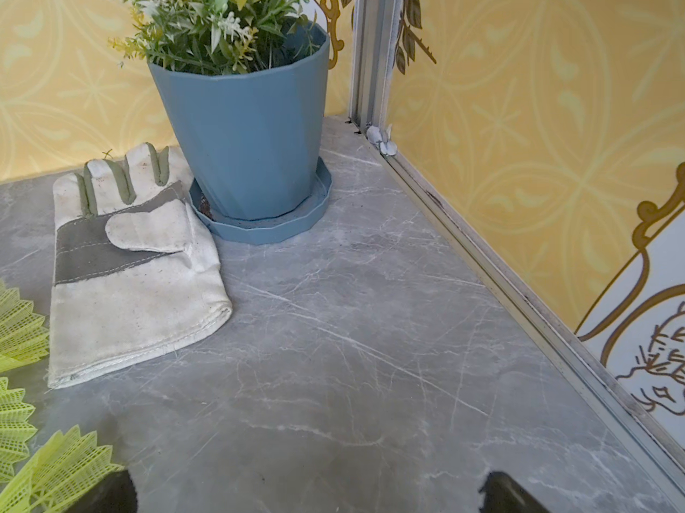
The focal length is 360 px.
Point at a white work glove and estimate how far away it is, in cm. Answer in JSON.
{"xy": [138, 301], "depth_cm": 28.2}
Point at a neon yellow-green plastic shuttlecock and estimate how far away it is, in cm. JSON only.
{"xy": [69, 464], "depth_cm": 18.3}
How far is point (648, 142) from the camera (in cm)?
23.8
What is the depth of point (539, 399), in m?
0.234
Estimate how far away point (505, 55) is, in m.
0.312
